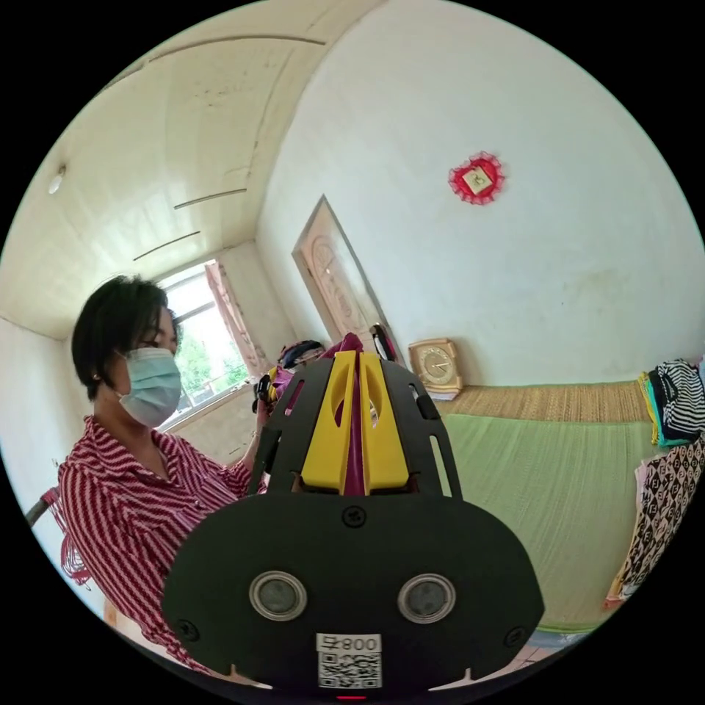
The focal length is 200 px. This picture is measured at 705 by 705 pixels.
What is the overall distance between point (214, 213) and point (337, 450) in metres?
2.968

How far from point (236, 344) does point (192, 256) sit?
154.7 cm

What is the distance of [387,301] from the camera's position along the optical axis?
146.9cm

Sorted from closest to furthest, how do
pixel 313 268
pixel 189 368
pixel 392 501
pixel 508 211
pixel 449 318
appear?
pixel 392 501 → pixel 508 211 → pixel 449 318 → pixel 313 268 → pixel 189 368

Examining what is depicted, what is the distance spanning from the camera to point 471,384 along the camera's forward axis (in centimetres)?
120.6

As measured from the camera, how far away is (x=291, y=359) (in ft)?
7.629

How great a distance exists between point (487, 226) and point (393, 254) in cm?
62.8

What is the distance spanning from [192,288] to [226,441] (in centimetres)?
252.0

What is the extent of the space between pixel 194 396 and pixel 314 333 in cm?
217.7

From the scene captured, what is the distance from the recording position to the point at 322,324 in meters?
2.392

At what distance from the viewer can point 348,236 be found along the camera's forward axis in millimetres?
1429

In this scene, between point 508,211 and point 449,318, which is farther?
point 449,318

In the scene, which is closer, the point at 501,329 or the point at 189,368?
the point at 501,329

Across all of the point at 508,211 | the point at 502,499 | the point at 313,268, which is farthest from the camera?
the point at 313,268

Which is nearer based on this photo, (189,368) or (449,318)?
(449,318)

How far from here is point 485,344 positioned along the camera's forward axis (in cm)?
102.5

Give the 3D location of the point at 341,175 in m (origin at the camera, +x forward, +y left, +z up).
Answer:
(1.143, 0.102, 1.347)

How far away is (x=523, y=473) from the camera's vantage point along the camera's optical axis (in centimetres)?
51.6

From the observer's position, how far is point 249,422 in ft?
9.060

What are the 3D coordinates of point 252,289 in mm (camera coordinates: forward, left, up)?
(2873, 1614, 1079)

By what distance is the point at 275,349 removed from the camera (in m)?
3.026

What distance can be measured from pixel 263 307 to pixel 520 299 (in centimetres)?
316.7

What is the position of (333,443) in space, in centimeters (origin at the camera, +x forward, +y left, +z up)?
(6.9, 0.8, -3.1)
